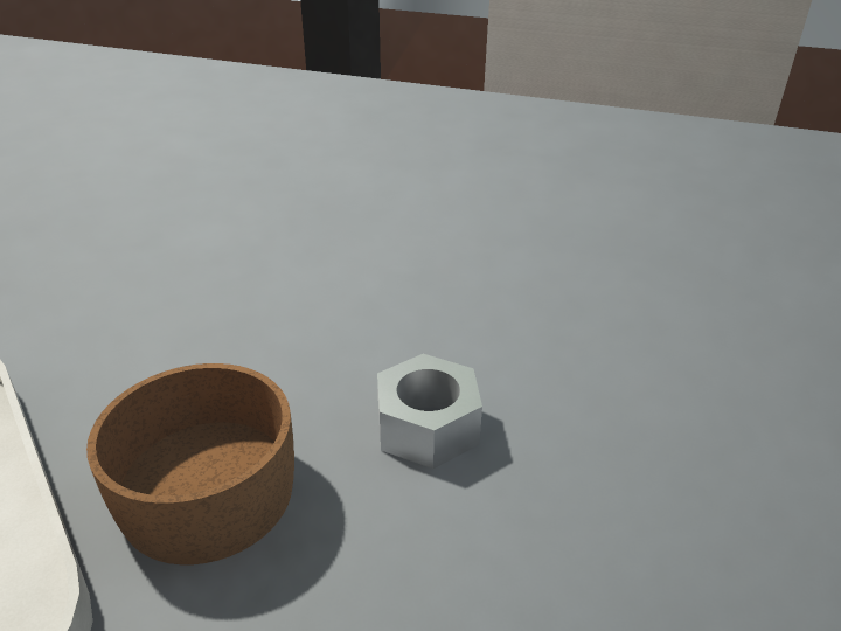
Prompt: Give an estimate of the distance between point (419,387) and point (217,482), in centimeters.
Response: 8.6

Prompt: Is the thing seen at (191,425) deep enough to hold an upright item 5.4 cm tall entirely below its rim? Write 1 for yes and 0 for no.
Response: 0

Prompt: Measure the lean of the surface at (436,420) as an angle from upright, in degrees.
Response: 90

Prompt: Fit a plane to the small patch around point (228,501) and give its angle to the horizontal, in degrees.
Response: 90

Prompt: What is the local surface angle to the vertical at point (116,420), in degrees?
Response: 0

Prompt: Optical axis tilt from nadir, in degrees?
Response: 55

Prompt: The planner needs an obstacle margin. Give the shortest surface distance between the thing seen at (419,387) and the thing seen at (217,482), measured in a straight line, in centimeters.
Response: 3.3

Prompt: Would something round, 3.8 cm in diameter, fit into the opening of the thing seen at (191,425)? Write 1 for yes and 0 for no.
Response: 1

